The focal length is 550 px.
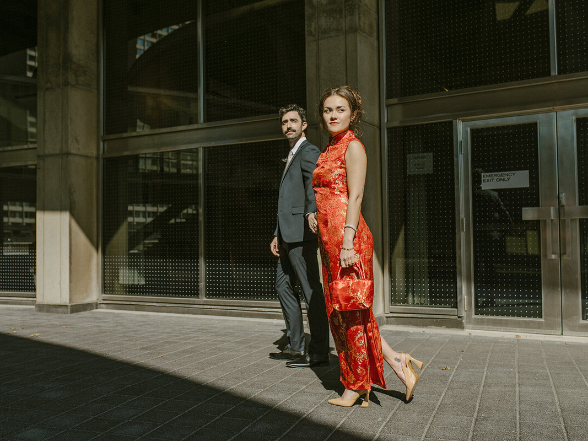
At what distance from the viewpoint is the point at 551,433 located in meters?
2.95

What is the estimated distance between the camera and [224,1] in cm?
793

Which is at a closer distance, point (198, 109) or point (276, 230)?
point (276, 230)

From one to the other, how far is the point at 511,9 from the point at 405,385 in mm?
4798

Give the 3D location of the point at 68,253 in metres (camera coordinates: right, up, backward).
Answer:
(-3.34, -0.49, -8.11)

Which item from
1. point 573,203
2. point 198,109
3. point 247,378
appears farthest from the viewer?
point 198,109

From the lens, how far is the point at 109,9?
879 cm

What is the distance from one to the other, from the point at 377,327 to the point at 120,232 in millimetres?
5927

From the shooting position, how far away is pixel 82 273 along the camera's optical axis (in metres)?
8.33

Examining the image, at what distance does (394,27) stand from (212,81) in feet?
8.67

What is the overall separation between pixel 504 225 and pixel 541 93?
1.48 m

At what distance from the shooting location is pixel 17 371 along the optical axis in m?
4.45

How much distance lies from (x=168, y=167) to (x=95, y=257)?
74.6 inches

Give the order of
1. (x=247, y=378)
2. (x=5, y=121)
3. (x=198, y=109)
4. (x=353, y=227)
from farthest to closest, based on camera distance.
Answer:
(x=5, y=121)
(x=198, y=109)
(x=247, y=378)
(x=353, y=227)

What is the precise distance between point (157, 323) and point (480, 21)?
17.8 feet

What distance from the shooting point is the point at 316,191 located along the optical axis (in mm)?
3667

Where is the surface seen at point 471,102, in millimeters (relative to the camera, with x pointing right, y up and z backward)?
(2040, 1349, -6388)

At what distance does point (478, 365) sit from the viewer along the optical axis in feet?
15.1

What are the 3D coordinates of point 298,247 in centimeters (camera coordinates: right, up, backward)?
(4, -23, -460)

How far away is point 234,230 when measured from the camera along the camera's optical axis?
25.0ft

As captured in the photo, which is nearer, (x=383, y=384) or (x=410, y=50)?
(x=383, y=384)

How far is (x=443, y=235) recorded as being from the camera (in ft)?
21.4

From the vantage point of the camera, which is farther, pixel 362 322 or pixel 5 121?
pixel 5 121
